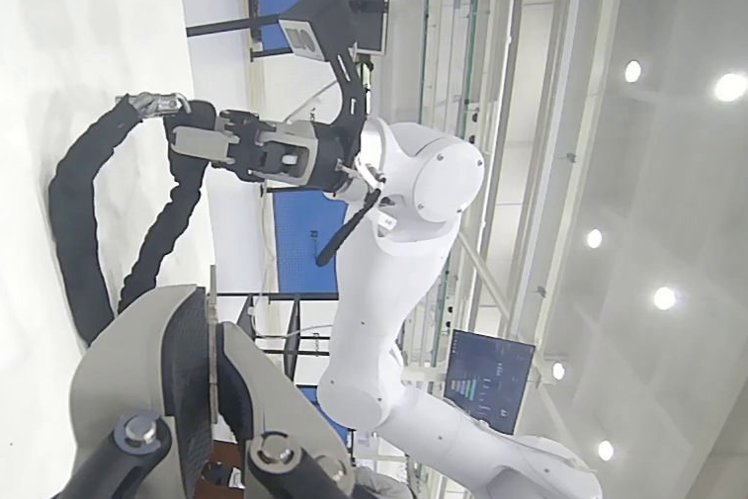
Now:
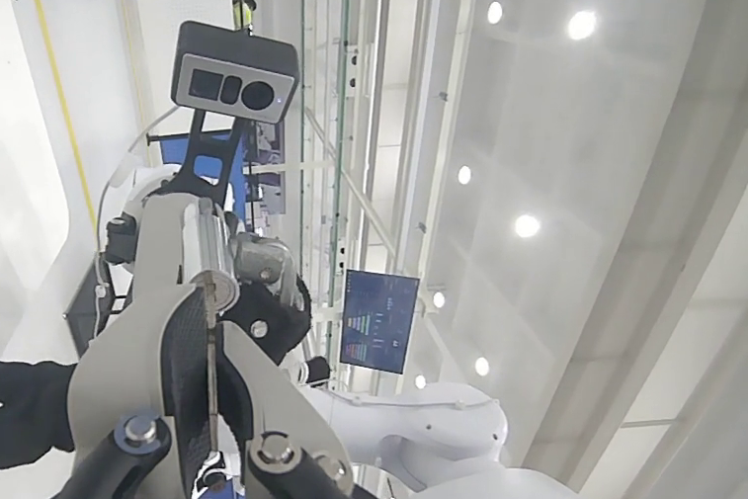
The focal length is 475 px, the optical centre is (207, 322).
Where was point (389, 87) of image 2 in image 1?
[512, 145]
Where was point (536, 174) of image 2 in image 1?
[677, 241]
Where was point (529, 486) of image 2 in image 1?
out of view
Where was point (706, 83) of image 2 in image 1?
out of view
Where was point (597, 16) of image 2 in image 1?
out of view
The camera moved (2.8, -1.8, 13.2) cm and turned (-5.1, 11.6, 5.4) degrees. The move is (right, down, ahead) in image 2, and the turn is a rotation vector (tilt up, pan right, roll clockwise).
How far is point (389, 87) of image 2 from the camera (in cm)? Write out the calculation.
Match in image 1: (512, 145)
Lens distortion: too large to triangulate
Estimated depth ~ 482.9 cm
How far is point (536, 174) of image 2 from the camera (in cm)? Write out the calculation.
Match in image 1: (677, 241)
Lens distortion: too large to triangulate
Estimated depth ~ 375.0 cm
